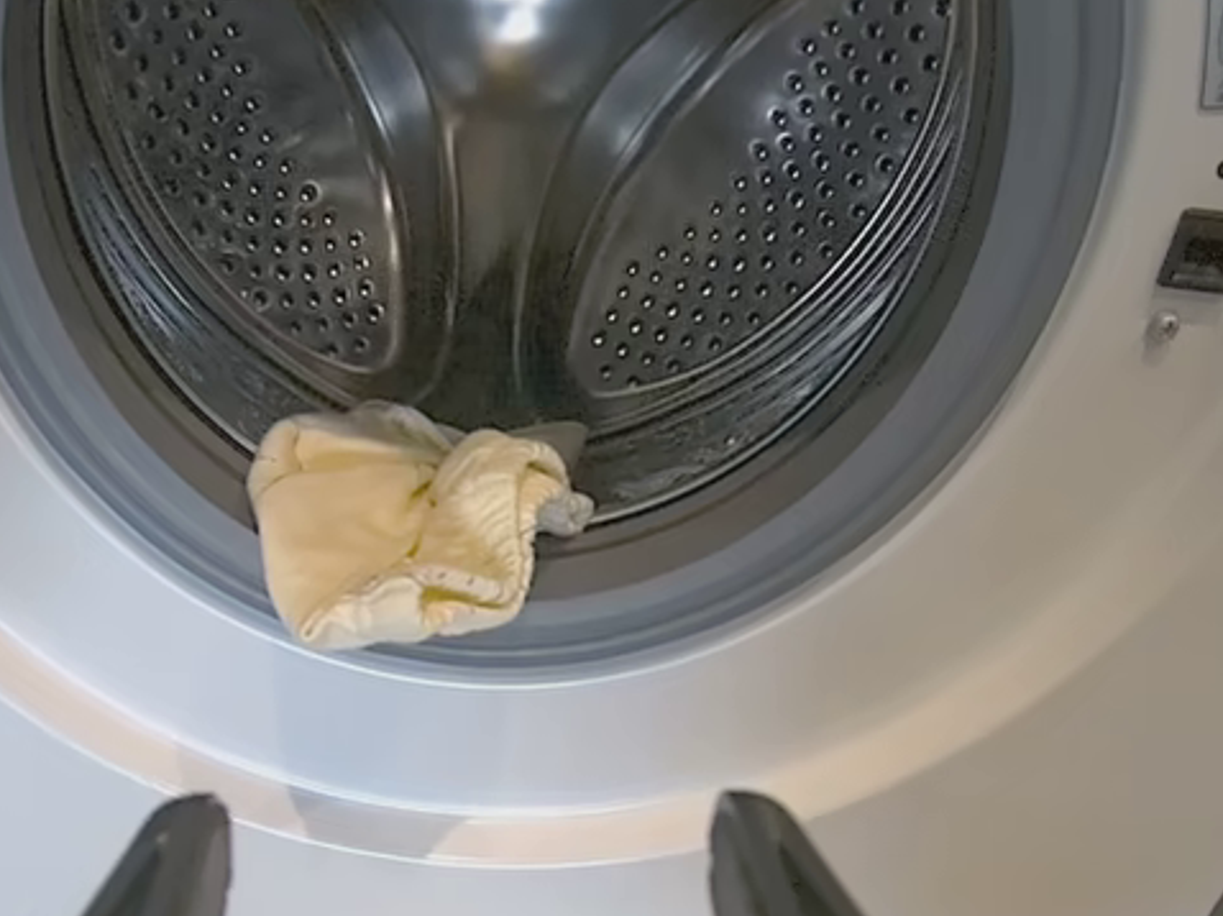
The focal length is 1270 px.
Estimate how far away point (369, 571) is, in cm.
41.8
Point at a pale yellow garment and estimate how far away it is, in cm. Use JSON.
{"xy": [405, 510], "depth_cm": 45.3}
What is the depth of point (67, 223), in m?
0.395
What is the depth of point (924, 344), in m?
0.377
